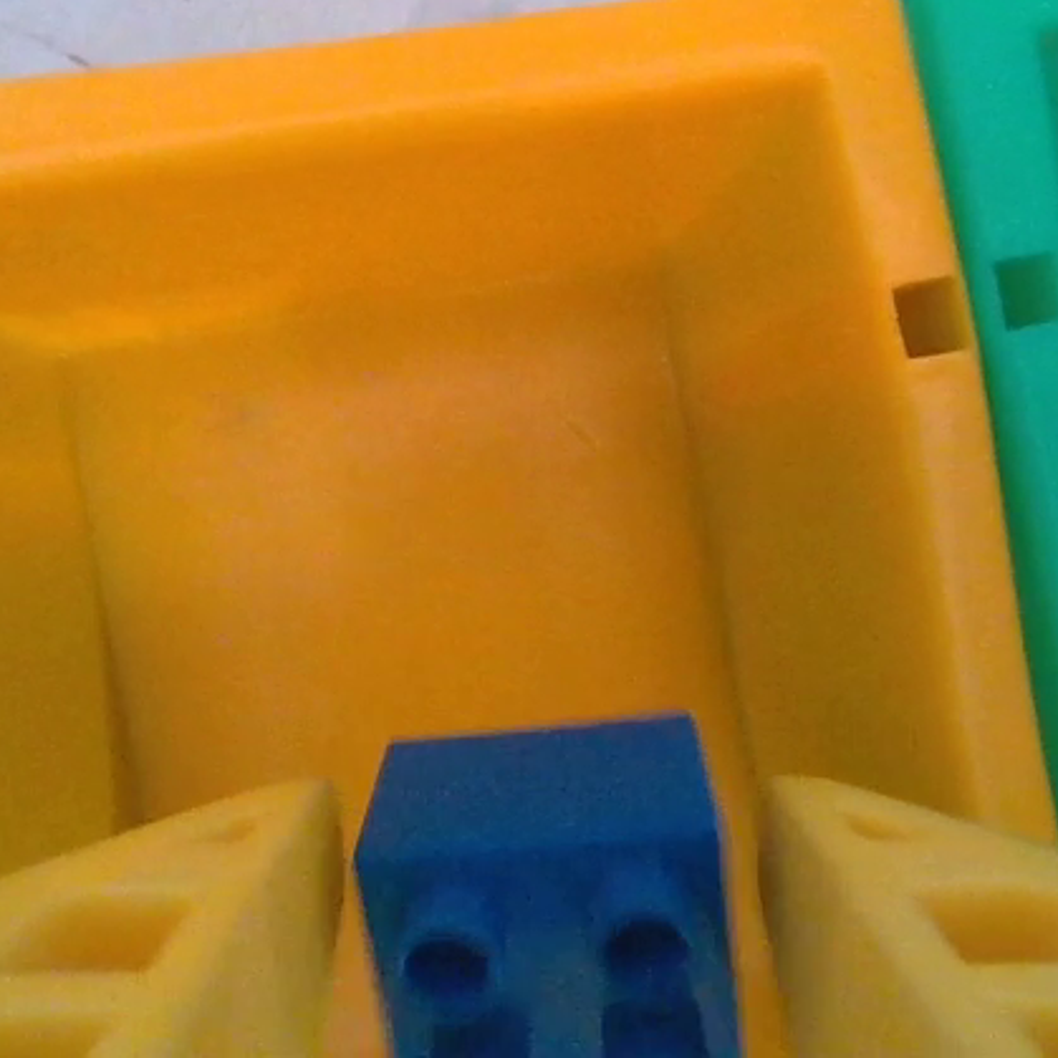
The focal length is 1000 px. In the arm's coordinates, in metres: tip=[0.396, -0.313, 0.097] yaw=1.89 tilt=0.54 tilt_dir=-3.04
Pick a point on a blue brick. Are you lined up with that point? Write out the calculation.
Blue brick: at (544, 857)
Going straight down, the gripper lands at: (549, 830)
Gap right in the image ~ -0.002 m
Gap up in the image ~ 0.001 m
Image right, in the arm's axes = (cos(yaw), sin(yaw)) = (cos(1.89), sin(1.89)) = (-0.314, 0.949)
Image up, in the arm's axes = (-sin(yaw), cos(yaw)) = (-0.949, -0.314)
Move = gap right * image right + gap up * image up = -0.002 * (-0.314, 0.949) + 0.001 * (-0.949, -0.314) = (0.000, -0.002) m
Target = tip + move = (0.396, -0.313) + (0.000, -0.002) = (0.396, -0.315) m
Length of the move = sqrt(0.000**2 + (-0.002)**2) = 0.002 m
Lined up (within 0.02 m)? 0.002 < 0.02, so yes
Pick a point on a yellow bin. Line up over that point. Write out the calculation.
Yellow bin: at (380, 74)
Going straight down, the gripper lands at: (549, 830)
Gap right in the image ~ -0.016 m
Gap up in the image ~ 0.070 m
Image right, in the arm's axes = (cos(yaw), sin(yaw)) = (cos(1.89), sin(1.89)) = (-0.314, 0.949)
Image up, in the arm's axes = (-sin(yaw), cos(yaw)) = (-0.949, -0.314)
Move = gap right * image right + gap up * image up = -0.016 * (-0.314, 0.949) + 0.070 * (-0.949, -0.314) = (-0.061, -0.037) m
Target = tip + move = (0.396, -0.313) + (-0.061, -0.037) = (0.335, -0.350) m
Length of the move = sqrt((-0.061)**2 + (-0.037)**2) = 0.071 m
Already lined up (within 0.02 m)? 0.071 >= 0.02, so no
